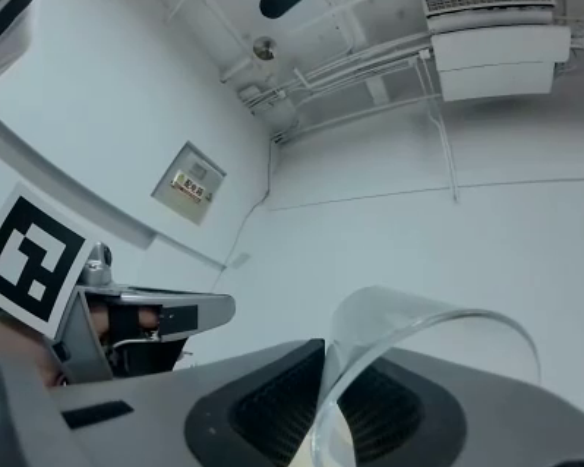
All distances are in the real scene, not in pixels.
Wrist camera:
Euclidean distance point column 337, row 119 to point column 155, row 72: 1.69 m.
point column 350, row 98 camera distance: 2.03 m.
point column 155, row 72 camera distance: 1.51 m.
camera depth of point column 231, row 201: 2.08 m.
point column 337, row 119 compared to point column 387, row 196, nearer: Point column 387, row 196.
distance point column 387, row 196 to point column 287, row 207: 0.93 m.
